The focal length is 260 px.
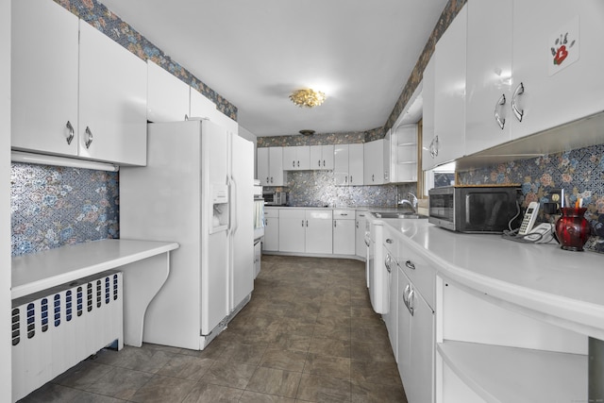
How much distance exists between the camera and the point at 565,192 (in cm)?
108

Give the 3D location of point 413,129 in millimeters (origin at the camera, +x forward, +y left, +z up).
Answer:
(3566, -1544, 990)

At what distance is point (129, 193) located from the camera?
200cm

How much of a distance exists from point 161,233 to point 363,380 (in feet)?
5.63

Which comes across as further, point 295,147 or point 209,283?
point 295,147

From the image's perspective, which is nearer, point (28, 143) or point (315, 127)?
point (28, 143)

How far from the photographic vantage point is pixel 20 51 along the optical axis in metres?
1.19

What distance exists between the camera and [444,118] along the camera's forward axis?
1.49m

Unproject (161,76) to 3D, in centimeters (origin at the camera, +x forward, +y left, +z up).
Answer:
(217, 118, 105)

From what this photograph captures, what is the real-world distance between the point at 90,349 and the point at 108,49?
75.3 inches

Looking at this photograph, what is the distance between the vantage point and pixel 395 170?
12.3 ft

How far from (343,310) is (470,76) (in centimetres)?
220

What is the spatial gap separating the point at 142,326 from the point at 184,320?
33 cm

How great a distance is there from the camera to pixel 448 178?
272 cm

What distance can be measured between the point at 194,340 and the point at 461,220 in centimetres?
196

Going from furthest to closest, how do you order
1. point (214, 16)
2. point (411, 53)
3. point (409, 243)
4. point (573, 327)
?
1. point (411, 53)
2. point (214, 16)
3. point (409, 243)
4. point (573, 327)

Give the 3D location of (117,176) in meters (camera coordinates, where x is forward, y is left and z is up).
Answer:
(2.11, 1.51, 0.20)

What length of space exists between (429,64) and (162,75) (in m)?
2.10

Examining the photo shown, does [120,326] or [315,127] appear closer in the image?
[120,326]

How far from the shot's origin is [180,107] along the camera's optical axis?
7.89 ft

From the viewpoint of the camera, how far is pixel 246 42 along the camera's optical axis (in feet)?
7.50

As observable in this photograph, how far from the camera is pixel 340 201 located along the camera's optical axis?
17.4 feet

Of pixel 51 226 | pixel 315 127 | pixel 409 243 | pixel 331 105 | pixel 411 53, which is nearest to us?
pixel 409 243
